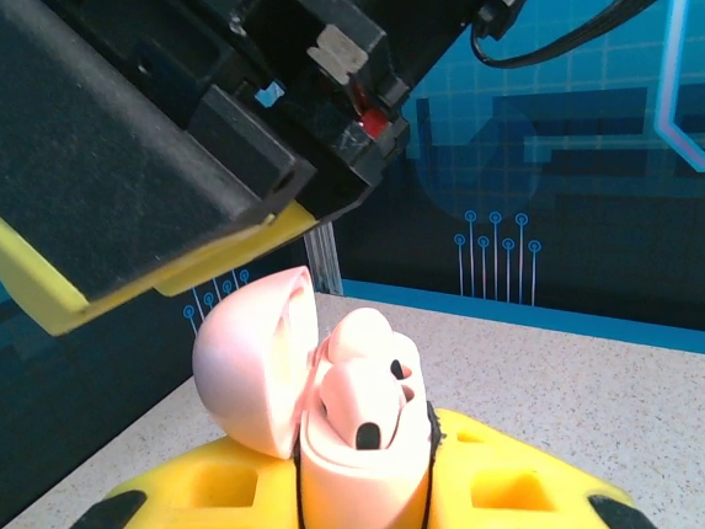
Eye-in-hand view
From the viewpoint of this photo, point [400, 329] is 690 millimetres away.
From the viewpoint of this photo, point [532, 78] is 580 millimetres away.
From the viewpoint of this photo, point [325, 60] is 85 millimetres away.
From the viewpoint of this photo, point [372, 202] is 781 millimetres away.
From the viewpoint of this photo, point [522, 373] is 567 millimetres away.
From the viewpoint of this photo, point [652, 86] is 522 millimetres away.
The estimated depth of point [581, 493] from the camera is 66 millimetres.
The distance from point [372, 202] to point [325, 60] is 700 millimetres.
